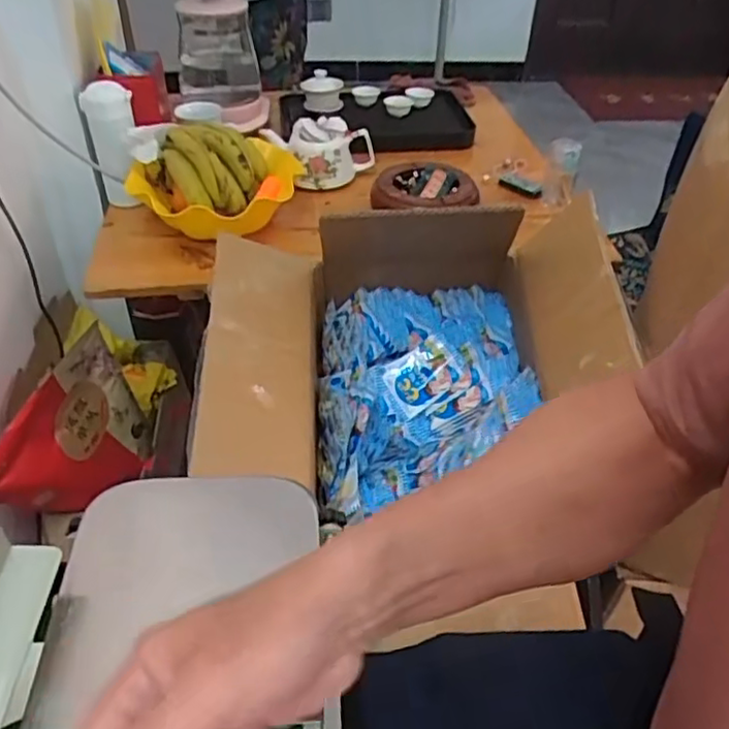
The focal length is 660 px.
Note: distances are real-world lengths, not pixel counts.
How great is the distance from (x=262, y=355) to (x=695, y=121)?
50.63 inches

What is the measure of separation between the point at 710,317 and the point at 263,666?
263mm

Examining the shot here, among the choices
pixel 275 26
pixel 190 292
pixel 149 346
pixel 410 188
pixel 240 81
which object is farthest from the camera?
pixel 275 26

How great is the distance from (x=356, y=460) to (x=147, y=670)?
0.534m

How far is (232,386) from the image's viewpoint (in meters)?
0.695

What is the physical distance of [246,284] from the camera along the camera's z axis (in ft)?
2.612

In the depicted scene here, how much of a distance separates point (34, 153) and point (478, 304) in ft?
2.188

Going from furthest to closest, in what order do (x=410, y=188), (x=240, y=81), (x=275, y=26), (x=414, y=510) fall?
(x=275, y=26), (x=240, y=81), (x=410, y=188), (x=414, y=510)

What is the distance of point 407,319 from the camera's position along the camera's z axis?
0.921 metres

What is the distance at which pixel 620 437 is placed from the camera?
0.359 meters

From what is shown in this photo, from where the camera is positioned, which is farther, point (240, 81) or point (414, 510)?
point (240, 81)

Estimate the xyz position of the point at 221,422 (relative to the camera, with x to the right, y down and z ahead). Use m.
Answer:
(-0.149, 0.061, 0.687)

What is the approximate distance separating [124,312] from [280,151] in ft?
1.325

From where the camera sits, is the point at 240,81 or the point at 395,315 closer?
the point at 395,315

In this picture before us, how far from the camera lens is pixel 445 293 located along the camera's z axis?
93.6 centimetres

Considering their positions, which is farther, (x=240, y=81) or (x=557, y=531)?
(x=240, y=81)

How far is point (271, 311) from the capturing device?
2.639 feet

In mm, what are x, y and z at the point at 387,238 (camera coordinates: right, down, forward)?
(28, -155, 811)

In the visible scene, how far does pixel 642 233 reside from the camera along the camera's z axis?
64.46 inches

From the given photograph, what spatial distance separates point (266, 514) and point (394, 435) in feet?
1.323

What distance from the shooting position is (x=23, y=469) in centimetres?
79.9

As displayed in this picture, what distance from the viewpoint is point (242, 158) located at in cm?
98.0

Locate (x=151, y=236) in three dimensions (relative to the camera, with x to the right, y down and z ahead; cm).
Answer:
(-31.2, -18.7, 96.8)
